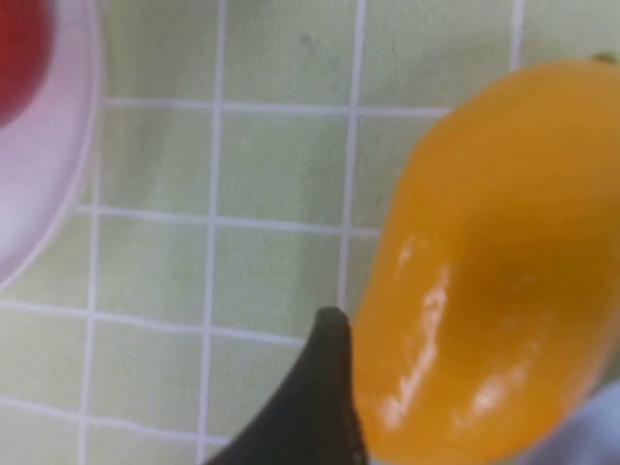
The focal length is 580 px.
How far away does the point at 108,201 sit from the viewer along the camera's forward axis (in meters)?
0.21

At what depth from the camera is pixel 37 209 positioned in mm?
211

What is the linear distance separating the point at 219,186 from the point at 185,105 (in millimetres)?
31

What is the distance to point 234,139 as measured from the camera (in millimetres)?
198

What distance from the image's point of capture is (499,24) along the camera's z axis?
17.7 cm

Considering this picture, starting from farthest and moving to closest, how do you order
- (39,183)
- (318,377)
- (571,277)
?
(39,183) > (571,277) > (318,377)

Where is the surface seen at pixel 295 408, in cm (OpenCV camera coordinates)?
(-0.1, 2.3, 7.8)

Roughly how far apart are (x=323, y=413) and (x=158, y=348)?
5.71 inches

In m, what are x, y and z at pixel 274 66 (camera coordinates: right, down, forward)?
(-0.009, -0.057, 0.194)

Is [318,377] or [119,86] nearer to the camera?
[318,377]

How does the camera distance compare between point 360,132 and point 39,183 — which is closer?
point 360,132

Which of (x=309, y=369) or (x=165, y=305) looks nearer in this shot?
(x=309, y=369)

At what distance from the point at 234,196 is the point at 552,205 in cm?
10.5

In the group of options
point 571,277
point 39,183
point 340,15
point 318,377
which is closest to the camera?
point 318,377

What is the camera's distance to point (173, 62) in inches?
7.93

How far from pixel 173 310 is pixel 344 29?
11.2 cm

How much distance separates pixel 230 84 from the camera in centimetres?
19.7

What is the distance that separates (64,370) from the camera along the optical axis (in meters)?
0.22

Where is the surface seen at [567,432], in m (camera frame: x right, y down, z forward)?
(0.079, 0.058, 0.175)

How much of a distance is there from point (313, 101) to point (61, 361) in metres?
0.13

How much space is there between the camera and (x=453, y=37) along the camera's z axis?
18.2 cm

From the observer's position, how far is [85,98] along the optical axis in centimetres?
20.6

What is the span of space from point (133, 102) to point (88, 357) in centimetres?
9.4
